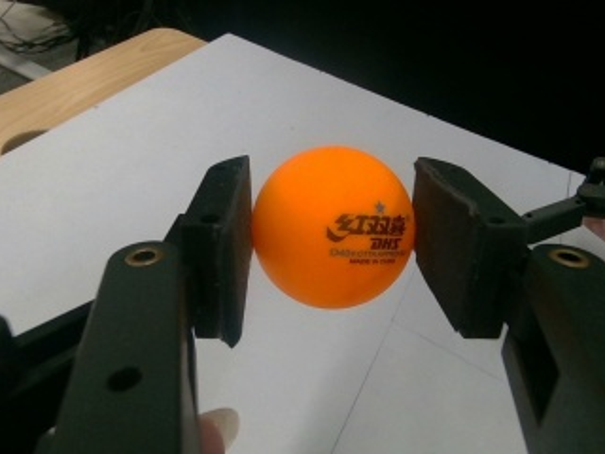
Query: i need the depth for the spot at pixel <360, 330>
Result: 248mm
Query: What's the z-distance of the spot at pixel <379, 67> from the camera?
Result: 1074mm
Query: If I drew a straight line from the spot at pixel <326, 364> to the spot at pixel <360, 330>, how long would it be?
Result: 32mm
